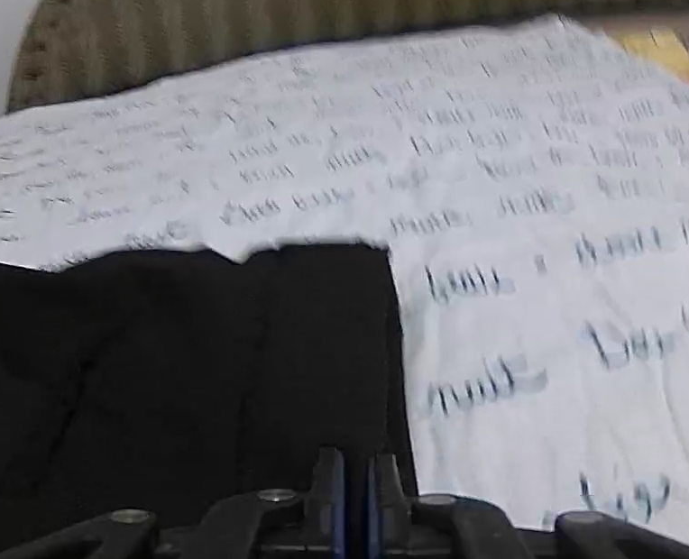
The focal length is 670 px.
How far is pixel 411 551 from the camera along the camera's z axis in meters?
0.095

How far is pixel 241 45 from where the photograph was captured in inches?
45.98

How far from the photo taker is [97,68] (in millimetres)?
1095

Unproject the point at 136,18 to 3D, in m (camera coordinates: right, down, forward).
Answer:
(-0.371, -0.468, 1.096)

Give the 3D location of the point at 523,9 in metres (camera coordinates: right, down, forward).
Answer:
(0.364, -0.572, 1.295)

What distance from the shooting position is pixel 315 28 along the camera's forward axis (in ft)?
3.943

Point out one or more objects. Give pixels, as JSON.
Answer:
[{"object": "pants", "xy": [126, 399]}]

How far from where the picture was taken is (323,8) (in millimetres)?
1195

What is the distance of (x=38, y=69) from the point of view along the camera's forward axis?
1.066 metres

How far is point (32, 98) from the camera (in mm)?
1070

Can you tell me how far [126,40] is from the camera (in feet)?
3.609
